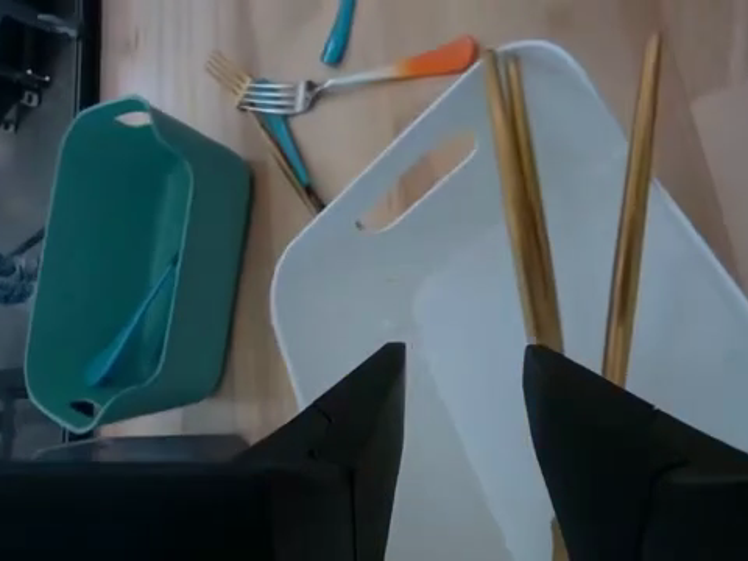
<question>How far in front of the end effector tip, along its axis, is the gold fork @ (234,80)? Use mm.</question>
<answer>Approximately 317 millimetres.</answer>
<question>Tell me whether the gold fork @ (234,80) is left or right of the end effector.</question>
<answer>Left.</answer>
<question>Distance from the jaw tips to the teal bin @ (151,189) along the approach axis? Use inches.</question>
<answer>Approximately 12.6 inches.</answer>
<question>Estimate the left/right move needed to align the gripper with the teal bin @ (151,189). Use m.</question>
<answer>Left: 0.239 metres.</answer>
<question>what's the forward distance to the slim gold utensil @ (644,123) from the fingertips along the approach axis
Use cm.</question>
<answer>Approximately 4.8 centimetres.</answer>
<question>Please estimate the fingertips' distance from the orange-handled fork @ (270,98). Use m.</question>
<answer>Approximately 0.309 metres.</answer>
